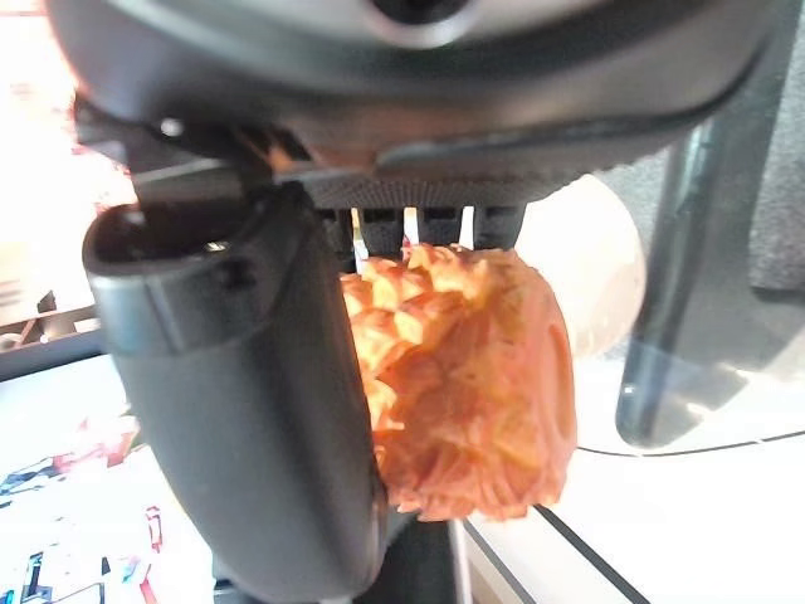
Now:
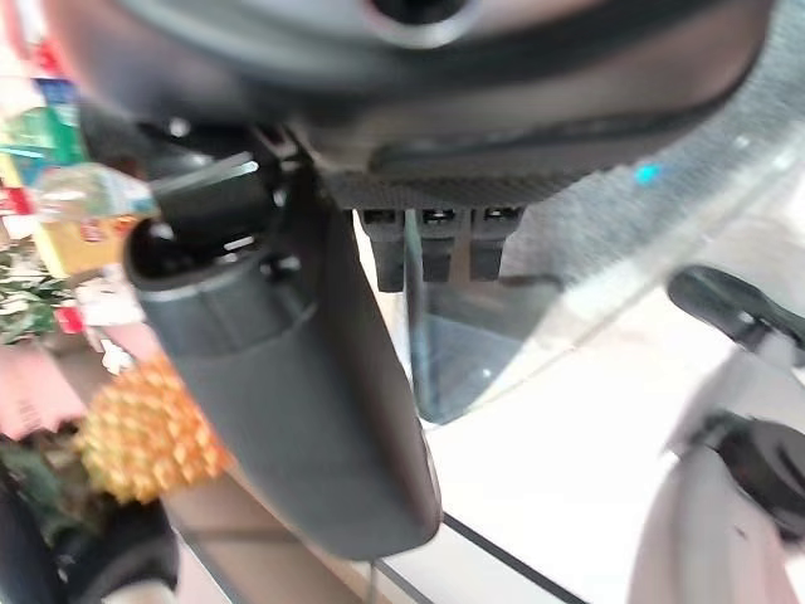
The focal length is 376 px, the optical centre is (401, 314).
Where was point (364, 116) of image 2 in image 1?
on the gripper
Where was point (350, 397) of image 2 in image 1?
on the gripper
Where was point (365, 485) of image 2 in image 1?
on the gripper
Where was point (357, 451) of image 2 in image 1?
on the gripper
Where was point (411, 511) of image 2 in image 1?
on the gripper
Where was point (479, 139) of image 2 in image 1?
on the gripper
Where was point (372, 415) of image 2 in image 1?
on the gripper
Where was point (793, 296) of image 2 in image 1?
out of view
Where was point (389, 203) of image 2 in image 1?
on the gripper
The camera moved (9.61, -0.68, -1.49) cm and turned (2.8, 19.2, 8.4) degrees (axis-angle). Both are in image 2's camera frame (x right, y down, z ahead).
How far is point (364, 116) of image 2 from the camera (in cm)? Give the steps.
In image 1: it moves with the camera, so can't triangulate
Estimated depth: about 4.2 cm
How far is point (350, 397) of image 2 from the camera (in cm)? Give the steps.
In image 1: it moves with the camera, so can't triangulate
Estimated depth: about 5.5 cm
